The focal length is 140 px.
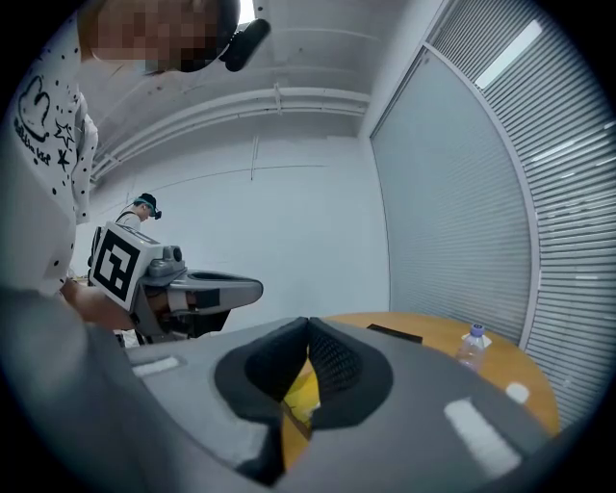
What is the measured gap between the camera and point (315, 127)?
1651mm

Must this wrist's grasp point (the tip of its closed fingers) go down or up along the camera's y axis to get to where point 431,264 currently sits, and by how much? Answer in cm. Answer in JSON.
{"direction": "down", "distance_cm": 7.0}

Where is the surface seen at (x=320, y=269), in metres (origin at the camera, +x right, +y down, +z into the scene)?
(0.110, 0.246, 1.466)

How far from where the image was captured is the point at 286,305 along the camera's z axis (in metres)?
1.424

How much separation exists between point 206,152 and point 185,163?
1.268 ft

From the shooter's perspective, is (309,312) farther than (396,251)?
Yes

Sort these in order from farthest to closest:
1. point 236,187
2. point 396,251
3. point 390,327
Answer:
point 236,187
point 396,251
point 390,327

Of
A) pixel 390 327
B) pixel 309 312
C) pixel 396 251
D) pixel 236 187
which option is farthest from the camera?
pixel 236 187

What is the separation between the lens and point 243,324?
4.569 ft

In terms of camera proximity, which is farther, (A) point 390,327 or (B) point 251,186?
(B) point 251,186

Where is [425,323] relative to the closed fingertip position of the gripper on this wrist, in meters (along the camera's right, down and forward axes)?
(0.600, 0.344, 0.461)

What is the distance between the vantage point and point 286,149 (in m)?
1.605

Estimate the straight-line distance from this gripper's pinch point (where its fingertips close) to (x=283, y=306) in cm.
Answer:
146.3

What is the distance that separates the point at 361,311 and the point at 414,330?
95.0 centimetres

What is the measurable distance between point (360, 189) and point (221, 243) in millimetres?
1687

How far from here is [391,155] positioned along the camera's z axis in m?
1.069

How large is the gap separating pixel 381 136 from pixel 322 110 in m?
0.753

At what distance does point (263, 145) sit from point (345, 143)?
1.055 metres

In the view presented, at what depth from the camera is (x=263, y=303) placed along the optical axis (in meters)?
1.420

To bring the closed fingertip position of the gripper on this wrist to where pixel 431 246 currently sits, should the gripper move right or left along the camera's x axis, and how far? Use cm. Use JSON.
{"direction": "right", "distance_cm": 78.3}

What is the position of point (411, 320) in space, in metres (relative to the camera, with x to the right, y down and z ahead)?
(0.549, 0.403, 0.634)

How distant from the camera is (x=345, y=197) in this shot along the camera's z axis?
1.547 m

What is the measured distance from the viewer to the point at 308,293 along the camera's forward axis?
1.440 meters

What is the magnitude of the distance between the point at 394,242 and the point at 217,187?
203.9 cm

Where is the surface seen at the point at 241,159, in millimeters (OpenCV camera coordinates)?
(-866, -1090, 1589)

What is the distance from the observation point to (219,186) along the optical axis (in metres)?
1.547

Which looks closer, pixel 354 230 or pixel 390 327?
pixel 390 327
